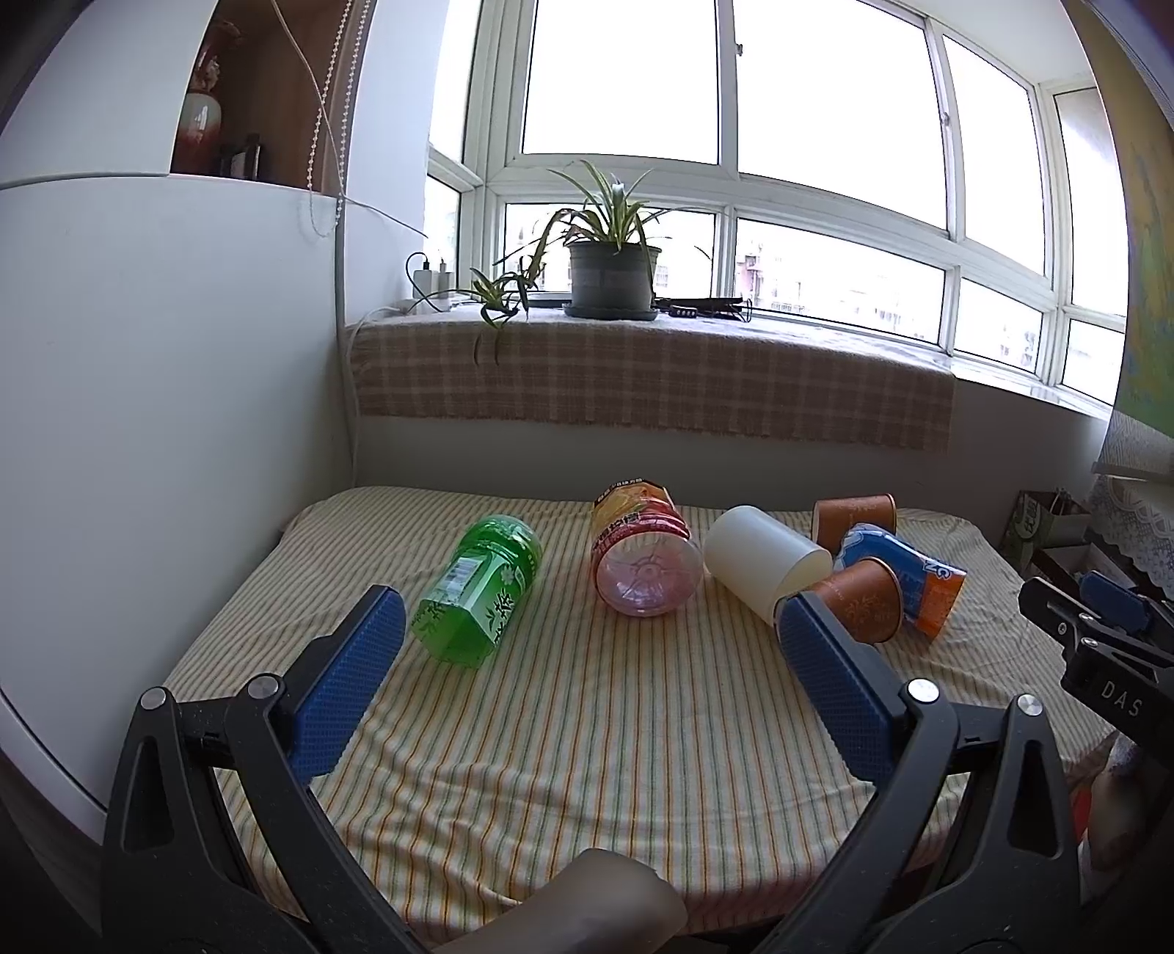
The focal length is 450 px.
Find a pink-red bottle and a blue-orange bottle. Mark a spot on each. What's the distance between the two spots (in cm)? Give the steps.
Pink-red bottle: pixel (642, 547), depth: about 31.8 cm
Blue-orange bottle: pixel (906, 573), depth: about 30.3 cm
Difference across the image: about 22.9 cm
Depth difference = 31.8 - 30.3 = 1.5 cm
Total distance = sqrt(difference across the image^2 + depth difference^2) = sqrt(22.9^2 + 1.5^2) = 22.9 cm
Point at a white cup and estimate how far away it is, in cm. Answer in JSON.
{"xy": [763, 561], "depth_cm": 31.7}
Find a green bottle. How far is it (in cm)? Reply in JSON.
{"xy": [478, 587], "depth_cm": 28.2}
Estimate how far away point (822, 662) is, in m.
0.08
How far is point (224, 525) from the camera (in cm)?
35.9
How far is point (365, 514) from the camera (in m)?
0.46
